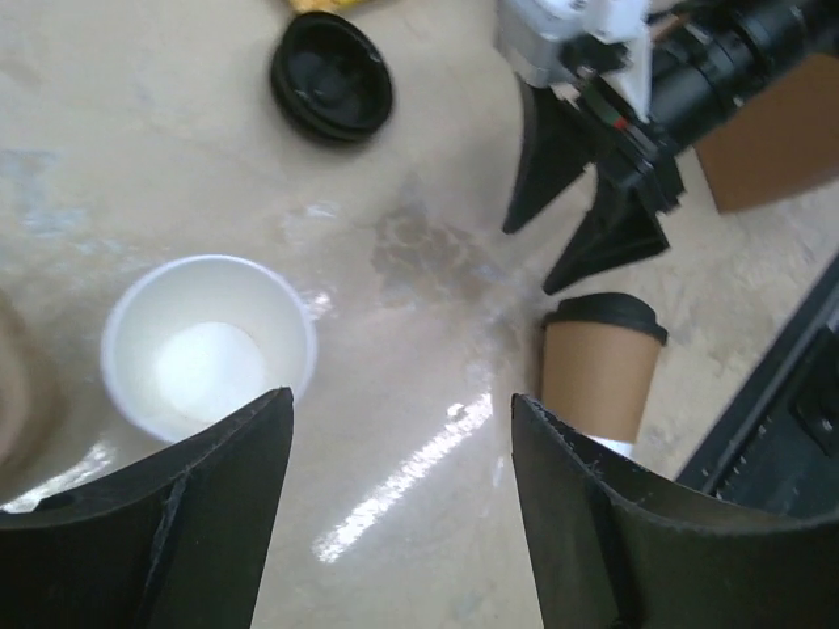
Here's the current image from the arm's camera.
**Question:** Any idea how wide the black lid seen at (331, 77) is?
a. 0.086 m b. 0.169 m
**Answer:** a. 0.086 m

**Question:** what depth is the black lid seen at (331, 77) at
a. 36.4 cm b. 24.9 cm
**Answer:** a. 36.4 cm

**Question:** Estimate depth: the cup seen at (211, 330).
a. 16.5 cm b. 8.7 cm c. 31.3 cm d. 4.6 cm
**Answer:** c. 31.3 cm

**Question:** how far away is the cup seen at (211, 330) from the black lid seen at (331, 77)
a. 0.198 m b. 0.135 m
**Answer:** a. 0.198 m

